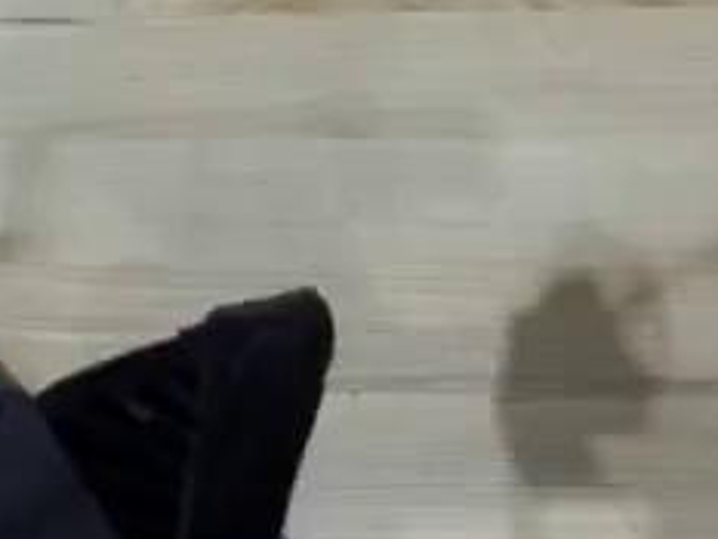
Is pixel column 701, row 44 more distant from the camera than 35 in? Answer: nope
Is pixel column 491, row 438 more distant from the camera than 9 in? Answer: yep
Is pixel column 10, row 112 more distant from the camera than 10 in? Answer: yep
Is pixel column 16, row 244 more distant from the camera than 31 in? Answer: nope
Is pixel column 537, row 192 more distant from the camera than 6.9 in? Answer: yep
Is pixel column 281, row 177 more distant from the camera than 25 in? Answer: nope
